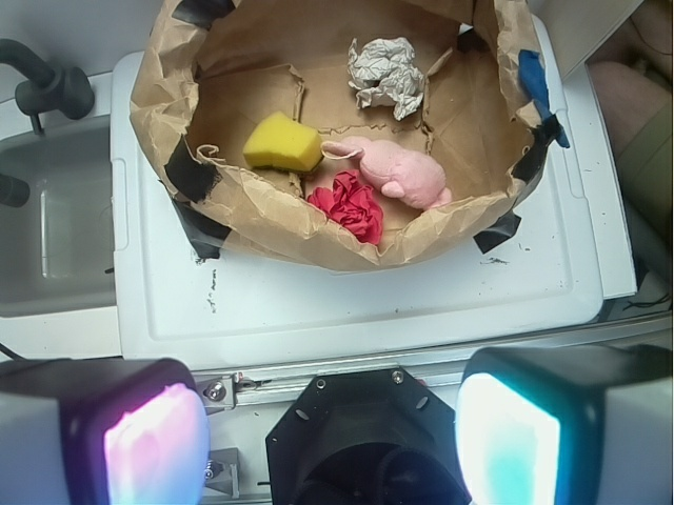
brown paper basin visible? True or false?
true
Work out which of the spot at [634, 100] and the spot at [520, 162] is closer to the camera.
the spot at [520, 162]
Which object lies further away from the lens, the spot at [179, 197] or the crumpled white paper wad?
the crumpled white paper wad
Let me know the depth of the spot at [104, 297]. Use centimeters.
around 32.3 centimetres
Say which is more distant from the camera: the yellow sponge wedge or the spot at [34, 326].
the spot at [34, 326]
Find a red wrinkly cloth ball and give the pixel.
[350, 205]
